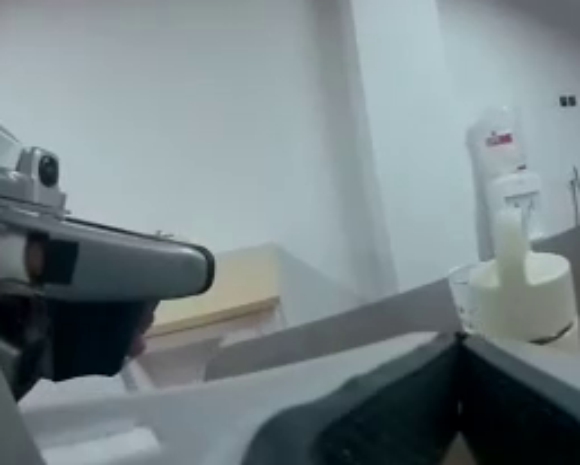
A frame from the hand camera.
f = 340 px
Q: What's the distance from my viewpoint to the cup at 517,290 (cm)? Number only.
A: 12.9
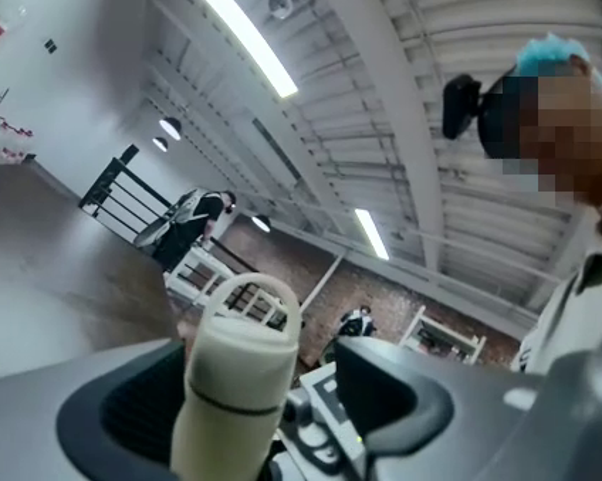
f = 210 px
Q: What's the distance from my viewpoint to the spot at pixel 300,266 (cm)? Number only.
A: 507.7
